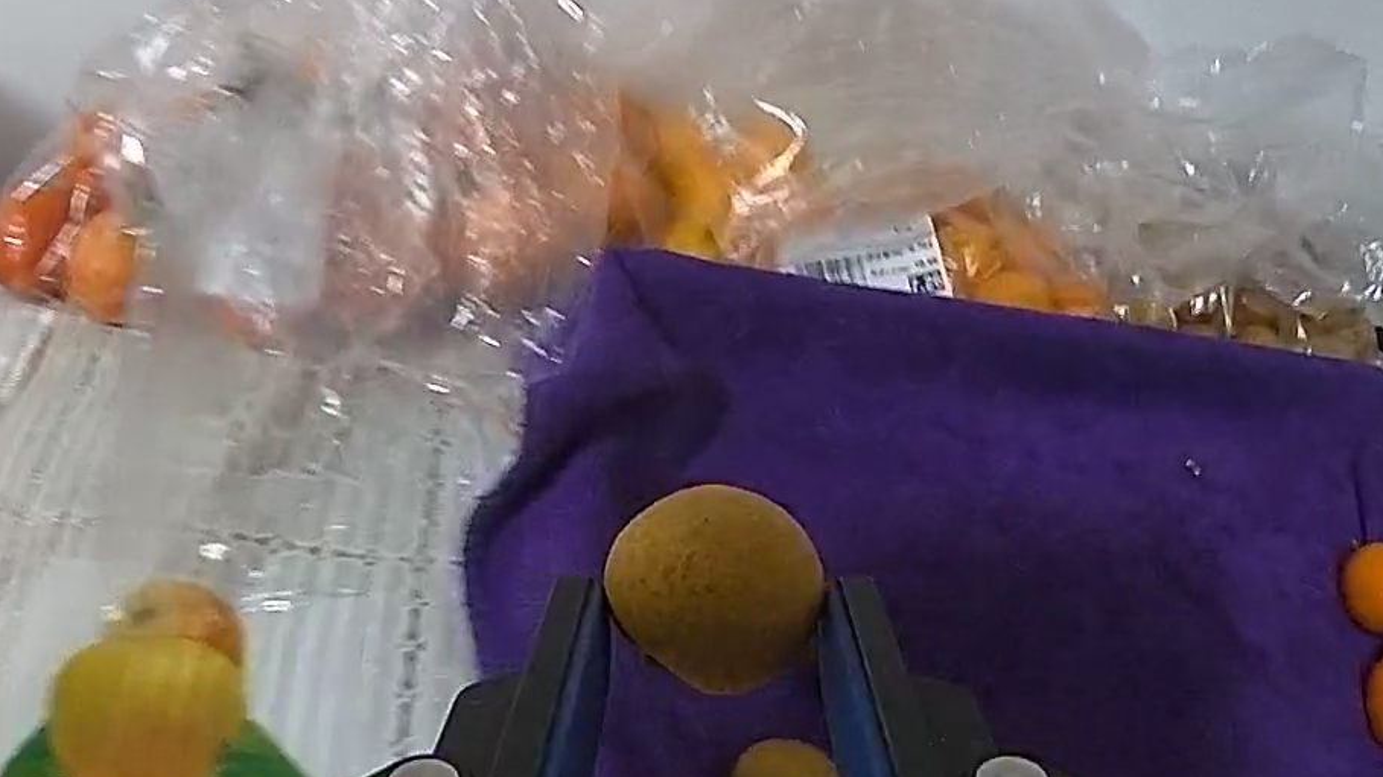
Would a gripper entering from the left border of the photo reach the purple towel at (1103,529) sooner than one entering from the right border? No.
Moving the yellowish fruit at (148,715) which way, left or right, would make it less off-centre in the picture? Right.
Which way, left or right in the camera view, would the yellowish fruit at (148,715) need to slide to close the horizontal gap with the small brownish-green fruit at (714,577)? Right.
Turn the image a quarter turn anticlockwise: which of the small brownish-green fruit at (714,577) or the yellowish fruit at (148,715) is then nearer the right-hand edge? The yellowish fruit.
